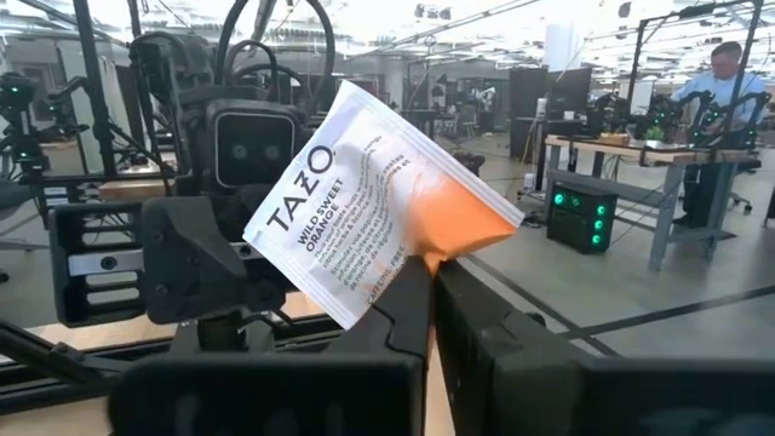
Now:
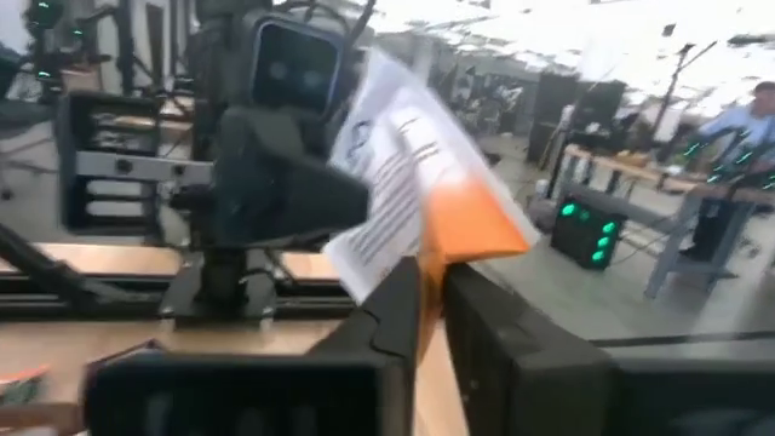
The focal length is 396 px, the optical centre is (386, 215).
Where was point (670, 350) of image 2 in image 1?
[683, 321]
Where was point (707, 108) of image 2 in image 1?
[676, 76]
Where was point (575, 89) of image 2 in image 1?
[545, 80]
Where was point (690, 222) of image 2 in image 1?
[678, 189]
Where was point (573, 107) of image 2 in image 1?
[546, 98]
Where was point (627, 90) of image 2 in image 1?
[596, 71]
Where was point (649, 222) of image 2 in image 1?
[639, 198]
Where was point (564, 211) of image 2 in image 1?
[556, 200]
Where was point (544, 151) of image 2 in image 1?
[525, 145]
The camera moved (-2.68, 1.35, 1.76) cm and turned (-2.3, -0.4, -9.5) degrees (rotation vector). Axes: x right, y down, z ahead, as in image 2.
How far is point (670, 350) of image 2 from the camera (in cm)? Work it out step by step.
Same point in image 1: (683, 321)
Lens distortion: small
Without the rotation = (683, 321) rotated by (2.3, 0.4, 9.5) degrees = (663, 352)
Shift in x = 663 - 670 = -7 px, too small to triangulate
Estimated depth ≈ 225.5 cm
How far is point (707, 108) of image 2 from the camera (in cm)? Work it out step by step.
Same point in image 1: (676, 76)
Lens distortion: small
Without the rotation = (676, 76) rotated by (2.3, 0.4, 9.5) degrees = (705, 108)
Shift in x = 705 - 707 = -2 px, too small to triangulate
Estimated depth ≈ 309.2 cm
